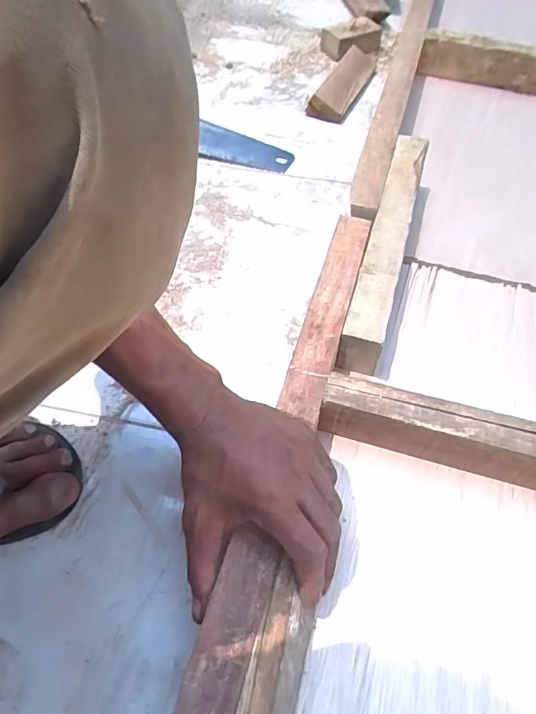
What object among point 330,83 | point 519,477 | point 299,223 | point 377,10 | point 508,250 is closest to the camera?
point 519,477

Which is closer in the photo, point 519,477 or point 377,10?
point 519,477

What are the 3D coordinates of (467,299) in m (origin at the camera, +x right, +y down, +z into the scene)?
(0.217, -0.062, 0.524)

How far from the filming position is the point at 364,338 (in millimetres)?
424

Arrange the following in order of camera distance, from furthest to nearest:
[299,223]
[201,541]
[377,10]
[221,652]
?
[377,10], [299,223], [201,541], [221,652]

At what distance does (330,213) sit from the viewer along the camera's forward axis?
630mm

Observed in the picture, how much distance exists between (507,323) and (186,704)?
1.437 ft

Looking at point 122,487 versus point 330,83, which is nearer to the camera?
point 122,487

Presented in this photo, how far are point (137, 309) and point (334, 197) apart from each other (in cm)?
55.4

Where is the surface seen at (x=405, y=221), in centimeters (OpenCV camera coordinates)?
(14.3, -14.1, 50.2)

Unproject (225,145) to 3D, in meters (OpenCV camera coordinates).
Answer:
(-0.063, -0.311, 0.709)

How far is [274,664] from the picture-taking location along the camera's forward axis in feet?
0.951

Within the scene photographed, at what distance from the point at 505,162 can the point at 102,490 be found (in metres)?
0.664

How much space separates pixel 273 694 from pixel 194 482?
0.133m

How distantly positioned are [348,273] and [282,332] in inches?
3.83

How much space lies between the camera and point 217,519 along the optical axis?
32.2 centimetres

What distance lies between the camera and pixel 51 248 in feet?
0.320

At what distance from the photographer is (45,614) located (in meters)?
0.366

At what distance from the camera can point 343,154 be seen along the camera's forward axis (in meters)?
0.709

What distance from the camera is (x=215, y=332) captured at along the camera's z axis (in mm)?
520

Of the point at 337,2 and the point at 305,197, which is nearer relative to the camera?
the point at 305,197

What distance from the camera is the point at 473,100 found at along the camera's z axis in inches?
30.76

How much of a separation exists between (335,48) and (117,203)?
36.78 inches
